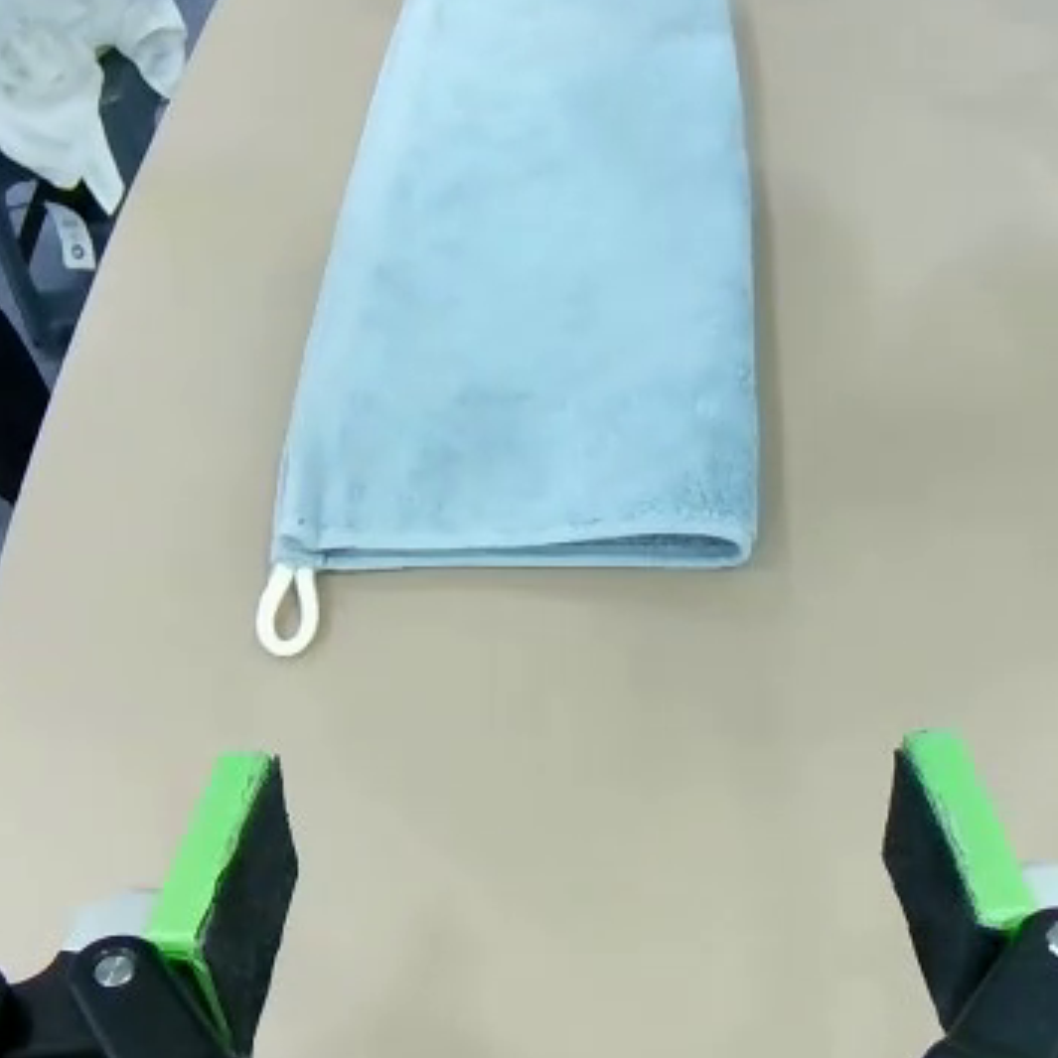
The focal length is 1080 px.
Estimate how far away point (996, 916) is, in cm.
9.7
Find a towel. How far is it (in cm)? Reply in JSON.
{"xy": [523, 394], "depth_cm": 40.4}
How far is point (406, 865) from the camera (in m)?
0.315
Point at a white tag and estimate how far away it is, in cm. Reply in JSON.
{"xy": [78, 230], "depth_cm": 133.1}
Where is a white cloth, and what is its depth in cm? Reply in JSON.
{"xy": [34, 34], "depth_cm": 120.0}
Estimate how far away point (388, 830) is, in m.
0.321
